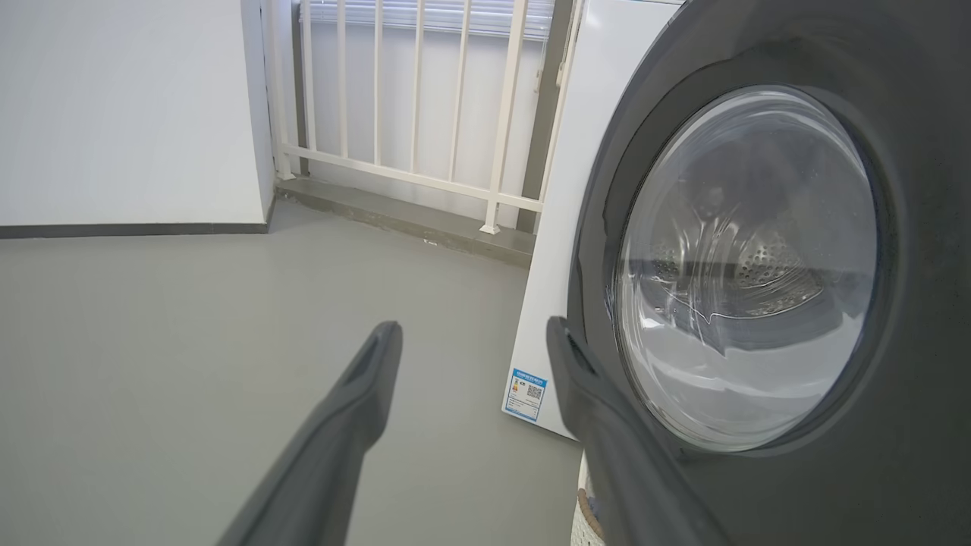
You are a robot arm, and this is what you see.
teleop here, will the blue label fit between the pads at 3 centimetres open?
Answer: nope
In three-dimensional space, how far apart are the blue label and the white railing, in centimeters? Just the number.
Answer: 101.3
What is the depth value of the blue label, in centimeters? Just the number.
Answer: 67.0
